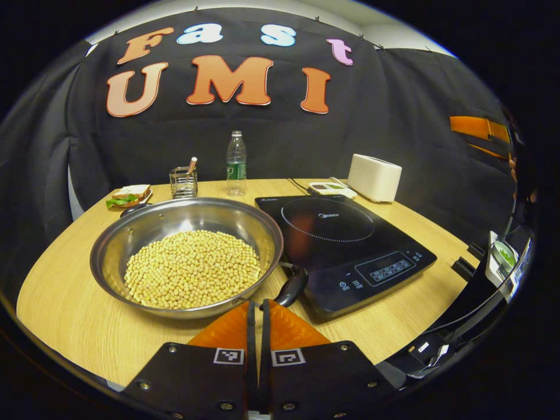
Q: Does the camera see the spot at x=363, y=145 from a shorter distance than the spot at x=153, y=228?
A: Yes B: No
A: B
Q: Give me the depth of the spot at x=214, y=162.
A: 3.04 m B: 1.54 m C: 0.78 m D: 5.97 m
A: C
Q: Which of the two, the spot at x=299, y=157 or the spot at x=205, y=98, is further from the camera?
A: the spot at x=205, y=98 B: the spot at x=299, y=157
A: B
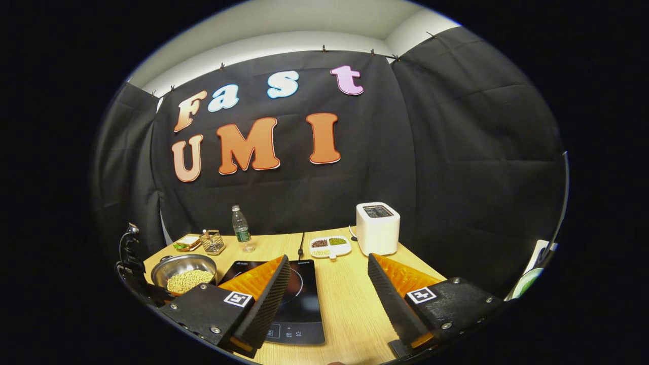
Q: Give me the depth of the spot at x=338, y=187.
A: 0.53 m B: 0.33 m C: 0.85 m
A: C
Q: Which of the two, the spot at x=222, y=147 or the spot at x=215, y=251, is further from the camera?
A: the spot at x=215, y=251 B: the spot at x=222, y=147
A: B
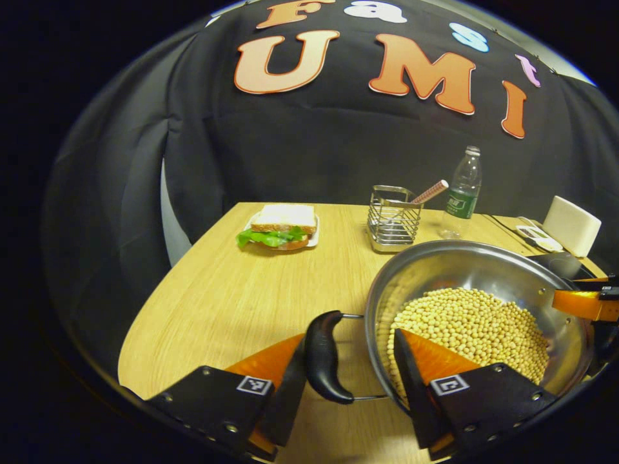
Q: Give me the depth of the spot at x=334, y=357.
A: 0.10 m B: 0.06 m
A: A
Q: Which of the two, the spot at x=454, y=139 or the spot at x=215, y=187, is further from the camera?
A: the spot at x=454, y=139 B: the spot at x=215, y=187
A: B
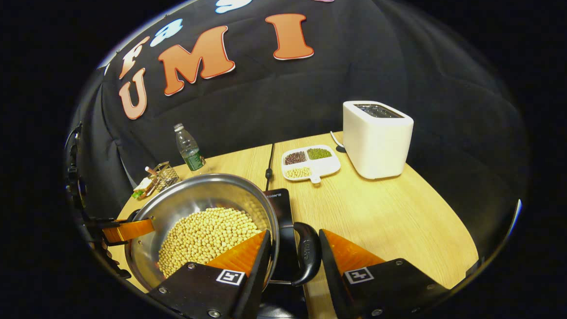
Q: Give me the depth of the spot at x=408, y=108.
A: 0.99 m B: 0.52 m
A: B
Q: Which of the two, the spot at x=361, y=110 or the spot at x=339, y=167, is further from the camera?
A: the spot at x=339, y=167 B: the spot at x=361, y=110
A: A
